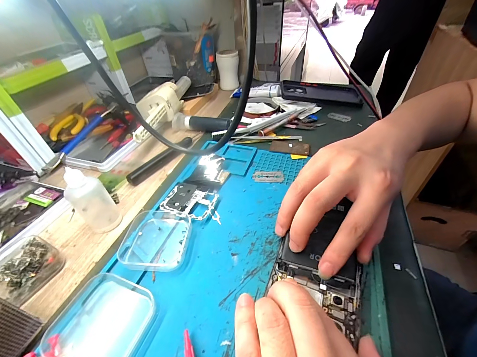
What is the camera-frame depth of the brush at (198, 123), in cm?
40.4
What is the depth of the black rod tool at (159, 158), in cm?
34.0
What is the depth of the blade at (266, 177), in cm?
30.1
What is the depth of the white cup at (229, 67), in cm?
55.0
